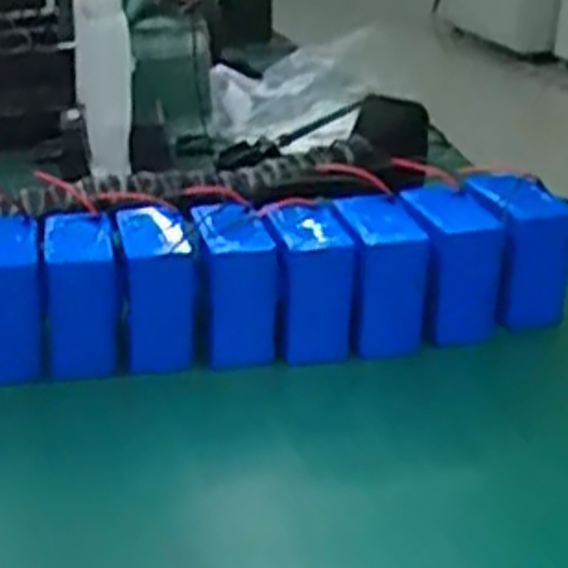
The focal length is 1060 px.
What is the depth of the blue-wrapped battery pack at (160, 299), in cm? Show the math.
Opposite edges: (151, 206), (166, 372)
Physical span ≈ 19.9 cm
Span in pixels = sqrt((166 - 151)^2 + (372 - 206)^2) = 167 px
Distance = focal length * physical span / span in pixels = 1060 * 19.9 / 167 = 126.3 cm
